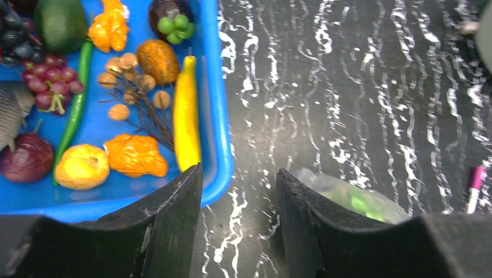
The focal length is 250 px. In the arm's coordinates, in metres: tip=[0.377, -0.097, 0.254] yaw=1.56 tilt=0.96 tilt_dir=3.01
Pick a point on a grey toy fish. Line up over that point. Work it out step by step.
Grey toy fish: at (15, 95)
Where the gripper would land: (220, 167)
Gap right in the image ≈ -0.244 m
Gap up in the image ≈ 0.084 m
Image right, in the arm's axes = (cos(yaw), sin(yaw)) = (cos(1.56), sin(1.56)) = (0.011, 1.000)
Image up, in the arm's axes = (-sin(yaw), cos(yaw)) = (-1.000, 0.011)
Move = gap right × image right + gap up × image up = -0.244 × (0.011, 1.000) + 0.084 × (-1.000, 0.011) = (-0.087, -0.243) m
Target = tip + move = (0.377, -0.097) + (-0.087, -0.243) = (0.290, -0.340) m
Length of the move = √((-0.087)² + (-0.243)²) = 0.258 m
Lined up to begin with (within 0.02 m)? 0.258 ≥ 0.02, so no
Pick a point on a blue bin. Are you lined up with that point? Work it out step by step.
Blue bin: at (72, 205)
Where the gripper would land: (220, 167)
Gap right in the image ≈ -0.146 m
Gap up in the image ≈ -0.039 m
Image right, in the arm's axes = (cos(yaw), sin(yaw)) = (cos(1.56), sin(1.56)) = (0.011, 1.000)
Image up, in the arm's axes = (-sin(yaw), cos(yaw)) = (-1.000, 0.011)
Move = gap right × image right + gap up × image up = -0.146 × (0.011, 1.000) + (-0.039) × (-1.000, 0.011) = (0.037, -0.146) m
Target = tip + move = (0.377, -0.097) + (0.037, -0.146) = (0.414, -0.243) m
Length of the move = √(0.037² + (-0.146)²) = 0.151 m
Lined up (within 0.02 m)? 0.151 ≥ 0.02, so no
